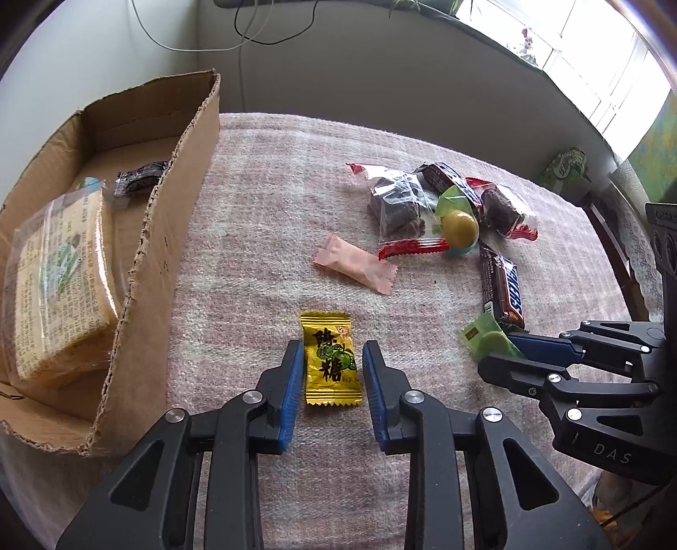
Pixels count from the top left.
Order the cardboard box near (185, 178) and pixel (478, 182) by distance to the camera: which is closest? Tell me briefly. The nearer one is the cardboard box near (185, 178).
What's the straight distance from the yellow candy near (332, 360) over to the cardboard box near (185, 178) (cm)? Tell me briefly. About 11.9 cm apart.
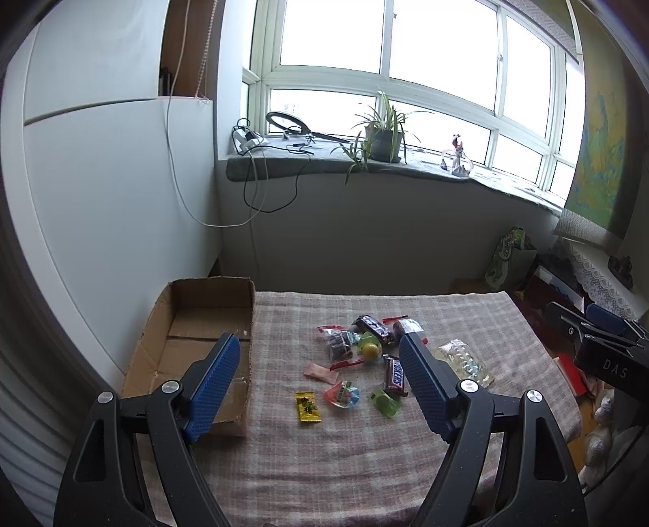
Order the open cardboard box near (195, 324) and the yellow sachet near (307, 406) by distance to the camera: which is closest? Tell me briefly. The nearer one is the yellow sachet.
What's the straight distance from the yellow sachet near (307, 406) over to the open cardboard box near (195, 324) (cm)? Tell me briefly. About 24.1 cm apart.
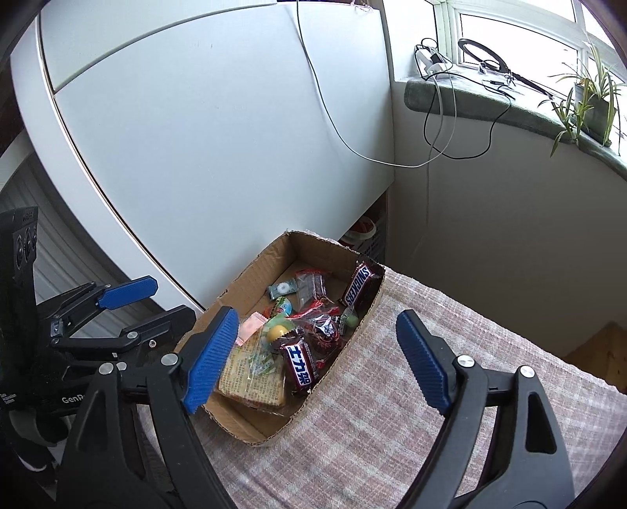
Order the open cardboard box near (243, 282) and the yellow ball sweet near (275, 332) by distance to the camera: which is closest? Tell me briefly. The nearer one is the yellow ball sweet.
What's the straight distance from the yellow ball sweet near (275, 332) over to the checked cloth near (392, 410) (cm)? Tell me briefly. About 16.6 cm apart.
